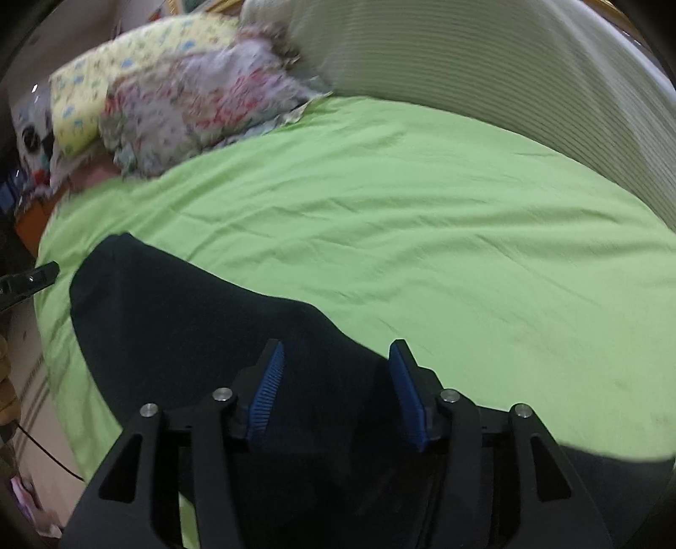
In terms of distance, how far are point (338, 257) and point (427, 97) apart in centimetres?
34.4

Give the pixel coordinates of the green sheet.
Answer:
[422,220]

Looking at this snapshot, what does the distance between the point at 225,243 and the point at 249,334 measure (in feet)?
0.44

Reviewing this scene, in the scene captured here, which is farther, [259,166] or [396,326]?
[259,166]

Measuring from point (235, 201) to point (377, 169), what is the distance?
171 mm

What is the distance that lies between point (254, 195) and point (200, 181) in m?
0.12

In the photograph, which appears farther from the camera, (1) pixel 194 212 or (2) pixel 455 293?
(1) pixel 194 212

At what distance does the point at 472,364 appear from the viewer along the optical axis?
15.2cm

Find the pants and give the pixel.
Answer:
(177, 312)

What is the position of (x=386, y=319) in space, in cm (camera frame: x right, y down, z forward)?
(3.7, 2.9, 18.2)

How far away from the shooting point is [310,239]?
23.4 centimetres

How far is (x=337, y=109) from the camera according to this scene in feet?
1.28

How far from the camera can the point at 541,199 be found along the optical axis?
0.22 m

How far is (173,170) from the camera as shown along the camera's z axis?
1.144 feet

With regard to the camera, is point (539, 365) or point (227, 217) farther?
point (227, 217)

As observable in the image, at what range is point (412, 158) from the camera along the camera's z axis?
0.28m

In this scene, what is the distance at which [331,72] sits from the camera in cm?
39.4

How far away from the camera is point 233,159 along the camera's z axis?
355 millimetres

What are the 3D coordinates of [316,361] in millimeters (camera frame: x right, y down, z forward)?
(-10, 48, 146)
